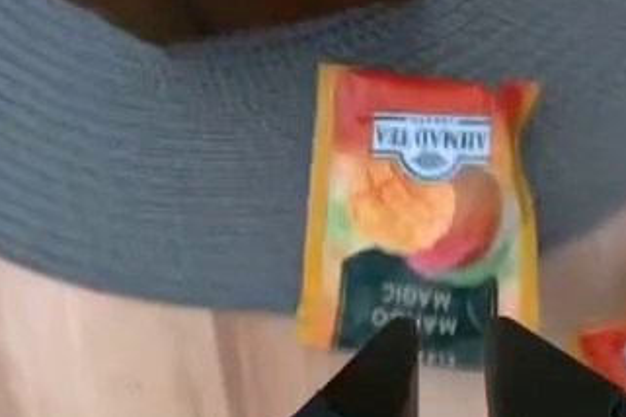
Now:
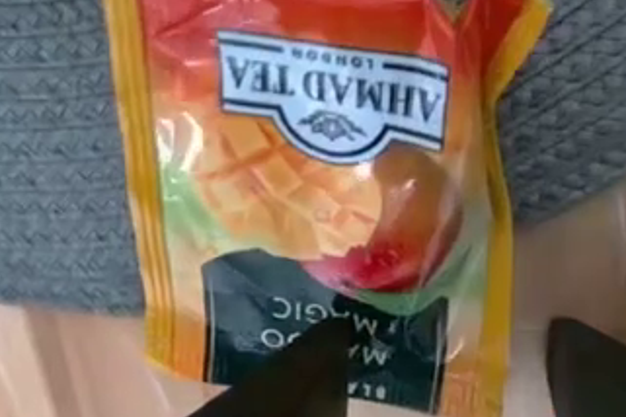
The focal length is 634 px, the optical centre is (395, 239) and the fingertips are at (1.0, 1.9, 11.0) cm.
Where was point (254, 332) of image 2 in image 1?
[368, 313]
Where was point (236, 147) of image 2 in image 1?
[374, 178]
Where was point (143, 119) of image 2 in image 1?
[324, 169]
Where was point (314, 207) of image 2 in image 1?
[414, 214]
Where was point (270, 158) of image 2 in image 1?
[392, 184]
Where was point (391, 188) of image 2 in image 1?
[460, 195]
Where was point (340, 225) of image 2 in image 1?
[429, 224]
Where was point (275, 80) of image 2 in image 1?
[400, 137]
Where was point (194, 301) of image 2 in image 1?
[332, 290]
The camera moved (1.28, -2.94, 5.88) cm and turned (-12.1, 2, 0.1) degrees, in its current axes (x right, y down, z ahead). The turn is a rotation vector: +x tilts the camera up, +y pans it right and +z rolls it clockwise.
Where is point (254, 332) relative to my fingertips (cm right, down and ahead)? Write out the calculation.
Match in image 1: (368, 313)
Lens distortion: small
Corrected for the turn = (368, 313) rotated by (12.1, -2, -0.1) degrees = (346, 179)
Shift in y = 179 - 332 = -153 px
Pixels from centre = 179 - 239 = -60 px
Depth = (focal length * move down - pixels from centre * move ahead) / shift = (634 * (-2.94) - (-60) * 5.88) / (-153) = (-1863.96 - (-352.8)) / (-153) = -1511.16 / (-153) = 9.9 cm
Right of the camera = (x - centre x) * depth / focal length = (254 - 395) * 9.9 / 634 = -2.2 cm
Down from the camera = (y - centre y) * depth / focal length = (332 - 239) * 9.9 / 634 = 1.5 cm
From the fingertips = (right, down, depth) - fingertips = (-2.2, 1.5, 9.9) - (1.0, 1.9, 11.0) = (-3.2, -0.4, -1.1) cm
Would closing now pinch that exact spot? maybe
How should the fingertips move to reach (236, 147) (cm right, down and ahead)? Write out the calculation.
Match in image 1: (374, 178)
Lens distortion: small
Corrected for the turn = (374, 178) rotated by (12.1, -2, -0.1) degrees = (350, 38)
Shift in x = 350 - 236 = 114 px
Pixels from centre = 350 - 395 = -45 px
Depth = (focal length * move right - pixels from centre * move ahead) / shift = (634 * 1.28 - (-45) * 5.88) / 114 = (811.52 - (-264.6)) / 114 = 1076.12 / 114 = 9.4 cm
Right of the camera = (x - centre x) * depth / focal length = (236 - 395) * 9.4 / 634 = -2.4 cm
Down from the camera = (y - centre y) * depth / focal length = (147 - 239) * 9.4 / 634 = -1.4 cm
From the fingertips = (right, down, depth) - fingertips = (-2.4, -1.4, 9.4) - (1.0, 1.9, 11.0) = (-3.4, -3.3, -1.6) cm
Would closing now pinch that exact spot? no
